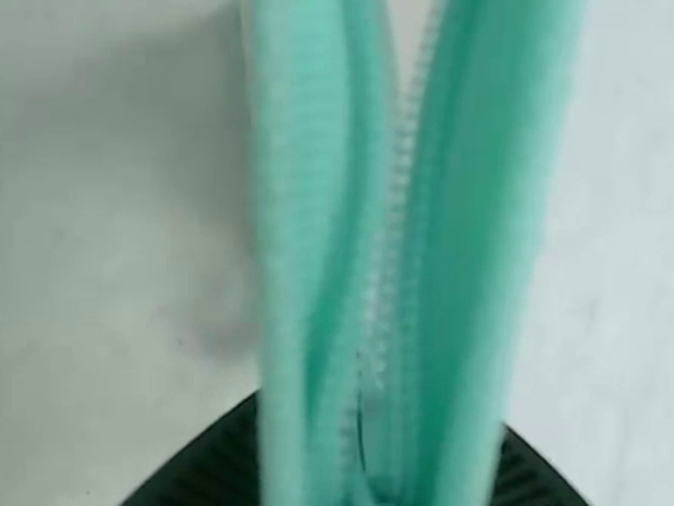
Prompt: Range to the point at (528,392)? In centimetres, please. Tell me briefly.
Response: The z-distance from the camera to the point at (528,392) is 24.2 centimetres.

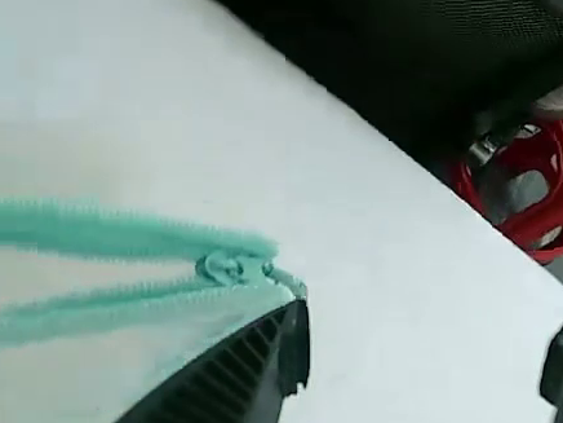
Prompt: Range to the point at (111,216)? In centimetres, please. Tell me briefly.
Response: The z-distance from the camera to the point at (111,216) is 36.4 centimetres.

